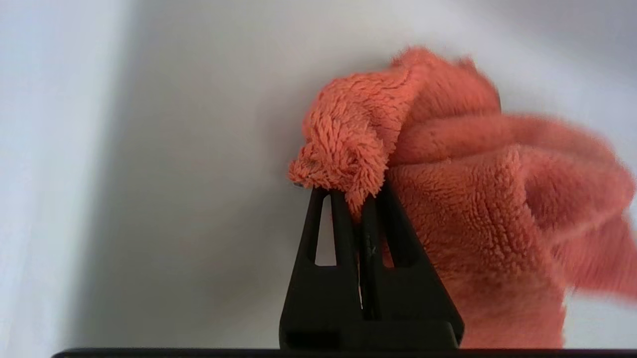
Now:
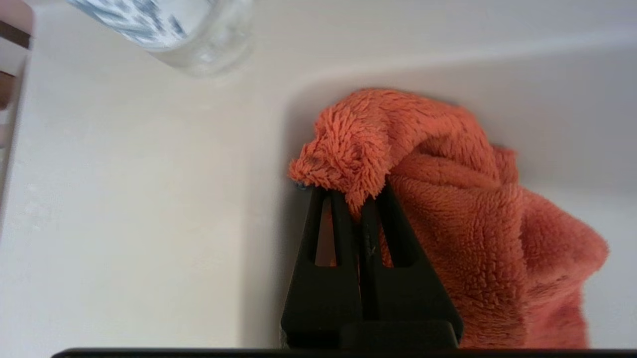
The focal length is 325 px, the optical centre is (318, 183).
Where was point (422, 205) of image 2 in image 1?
moved
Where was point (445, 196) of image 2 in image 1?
moved
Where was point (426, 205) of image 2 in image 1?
moved
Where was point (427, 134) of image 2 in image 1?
moved
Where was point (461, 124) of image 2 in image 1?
moved
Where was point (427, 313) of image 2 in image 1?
on the gripper
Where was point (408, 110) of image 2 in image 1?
moved
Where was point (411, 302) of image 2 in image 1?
on the gripper
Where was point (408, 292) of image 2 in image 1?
on the gripper
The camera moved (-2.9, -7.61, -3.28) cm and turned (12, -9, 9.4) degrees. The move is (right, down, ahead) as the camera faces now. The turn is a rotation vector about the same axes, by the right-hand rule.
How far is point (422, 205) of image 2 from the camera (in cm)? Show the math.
Same point in image 1: it moved, so can't triangulate
Estimated depth: about 12.5 cm
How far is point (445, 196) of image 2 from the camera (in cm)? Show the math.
Same point in image 1: it moved, so can't triangulate
Estimated depth: about 12.3 cm
